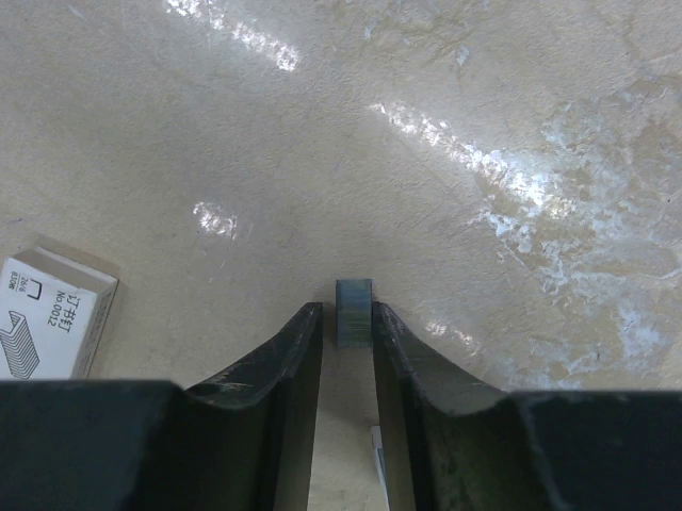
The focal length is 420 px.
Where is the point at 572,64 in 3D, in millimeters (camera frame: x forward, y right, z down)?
(131, 70, -62)

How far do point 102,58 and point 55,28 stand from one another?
15 millimetres

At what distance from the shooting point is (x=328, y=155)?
5.43 inches

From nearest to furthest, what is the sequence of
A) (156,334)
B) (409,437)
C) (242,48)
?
1. (409,437)
2. (242,48)
3. (156,334)

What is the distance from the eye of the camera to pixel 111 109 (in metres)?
0.134

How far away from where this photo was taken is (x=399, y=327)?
11.6 cm

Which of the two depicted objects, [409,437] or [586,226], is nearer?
[409,437]

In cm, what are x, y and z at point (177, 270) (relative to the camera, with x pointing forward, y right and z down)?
(14.8, -6.1, 0.3)

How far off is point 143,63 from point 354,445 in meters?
0.155

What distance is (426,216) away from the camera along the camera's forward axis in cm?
14.3

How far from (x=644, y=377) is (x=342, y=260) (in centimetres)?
12.4

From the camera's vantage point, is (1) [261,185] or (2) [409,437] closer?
(2) [409,437]

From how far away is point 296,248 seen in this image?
146mm

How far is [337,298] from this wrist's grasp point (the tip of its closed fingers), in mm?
6

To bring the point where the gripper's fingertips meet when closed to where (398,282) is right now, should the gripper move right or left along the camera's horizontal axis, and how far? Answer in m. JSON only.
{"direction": "right", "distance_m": 0.019}

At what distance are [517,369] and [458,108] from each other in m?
0.098

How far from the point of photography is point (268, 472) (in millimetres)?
64

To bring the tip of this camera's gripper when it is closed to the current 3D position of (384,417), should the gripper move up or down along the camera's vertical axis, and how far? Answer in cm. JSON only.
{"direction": "down", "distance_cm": 2.3}

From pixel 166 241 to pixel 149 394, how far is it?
4.80 inches

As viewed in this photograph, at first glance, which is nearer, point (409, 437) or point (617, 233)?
point (409, 437)

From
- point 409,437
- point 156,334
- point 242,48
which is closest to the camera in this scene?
point 409,437

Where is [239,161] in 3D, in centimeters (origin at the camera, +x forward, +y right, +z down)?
(13.8, -3.6, -3.3)

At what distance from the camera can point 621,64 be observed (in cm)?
13.1

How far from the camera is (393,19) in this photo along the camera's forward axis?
0.128m

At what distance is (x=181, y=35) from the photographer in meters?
0.128

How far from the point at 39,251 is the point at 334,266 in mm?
101

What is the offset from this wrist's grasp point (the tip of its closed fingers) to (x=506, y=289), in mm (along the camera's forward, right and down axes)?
(0, 58, -8)
